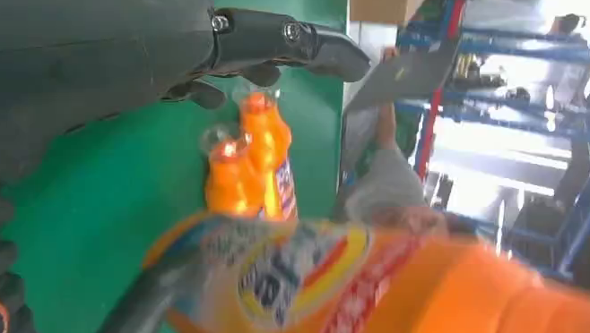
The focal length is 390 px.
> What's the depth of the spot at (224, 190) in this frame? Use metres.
0.449m.
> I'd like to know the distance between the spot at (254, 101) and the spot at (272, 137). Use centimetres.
Roughly 5.1cm in a straight line.
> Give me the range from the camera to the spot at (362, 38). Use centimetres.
93.1cm or so.
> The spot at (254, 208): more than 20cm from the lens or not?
yes
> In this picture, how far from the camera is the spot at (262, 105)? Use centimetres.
The spot at (262, 105) sits about 48.0cm away.
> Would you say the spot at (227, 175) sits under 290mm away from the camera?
no
